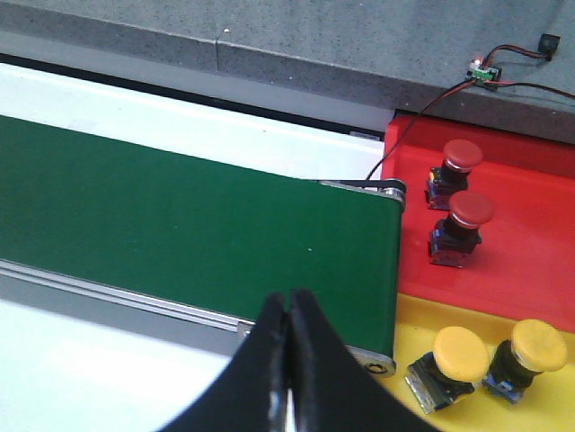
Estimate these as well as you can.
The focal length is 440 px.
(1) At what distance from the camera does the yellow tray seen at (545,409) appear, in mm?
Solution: 353 mm
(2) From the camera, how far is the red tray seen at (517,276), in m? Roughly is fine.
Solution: 0.43 m
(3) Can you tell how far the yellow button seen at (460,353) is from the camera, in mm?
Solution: 298 mm
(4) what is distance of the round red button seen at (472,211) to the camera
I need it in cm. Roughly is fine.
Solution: 38 cm
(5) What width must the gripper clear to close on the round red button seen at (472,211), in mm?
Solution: 35 mm
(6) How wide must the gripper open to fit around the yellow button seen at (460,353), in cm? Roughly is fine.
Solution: 4 cm
